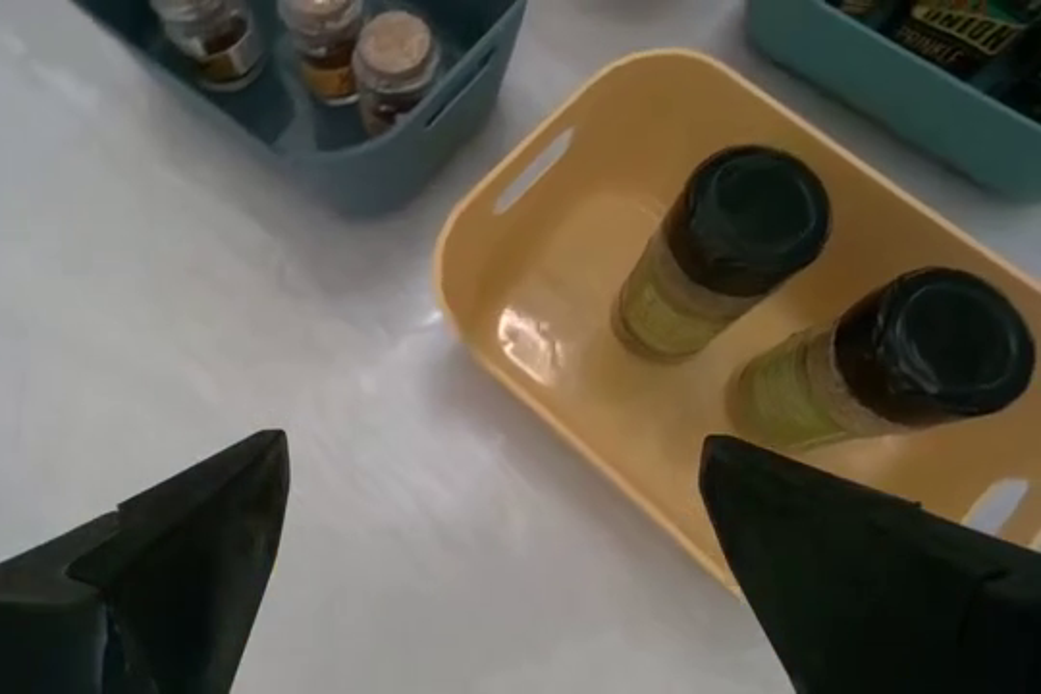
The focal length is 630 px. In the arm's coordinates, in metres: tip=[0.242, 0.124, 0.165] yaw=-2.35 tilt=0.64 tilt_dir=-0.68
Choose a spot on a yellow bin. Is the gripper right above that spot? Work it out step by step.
Yellow bin: pixel (533, 290)
Spot straight below the gripper: (490, 500)
Offset right in the image ~ 0.021 m
Offset up in the image ~ 0.094 m
Image right, in the arm's axes = (cos(yaw), sin(yaw)) = (cos(-2.35), sin(-2.35)) = (-0.703, -0.711)
Image up, in the arm's axes = (-sin(yaw), cos(yaw)) = (0.711, -0.703)
Move = offset right * image right + offset up * image up = 0.021 * (-0.703, -0.711) + 0.094 * (0.711, -0.703) = (0.052, -0.081) m
Goal = tip + move = (0.242, 0.124) + (0.052, -0.081) = (0.294, 0.043) m
Length of the move = sqrt(0.052**2 + (-0.081)**2) = 0.096 m
Lined up (within 0.02 m)? 0.096 >= 0.02, so no
